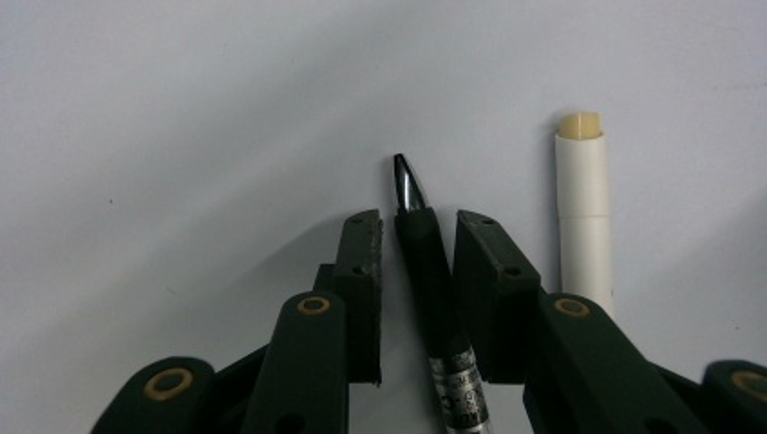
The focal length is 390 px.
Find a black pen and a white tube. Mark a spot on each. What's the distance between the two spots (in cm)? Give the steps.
Black pen: at (431, 290), depth: about 9.1 cm
White tube: at (583, 217), depth: about 10.5 cm
Gap in the image plane: about 4.6 cm
Depth gap = 10.5 - 9.1 = 1.4 cm
Distance = sqrt(gap in the image plane^2 + depth gap^2) = sqrt(4.6^2 + 1.4^2) = 4.8 cm
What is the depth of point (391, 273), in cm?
11.1
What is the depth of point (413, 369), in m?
0.110
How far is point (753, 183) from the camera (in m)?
0.116
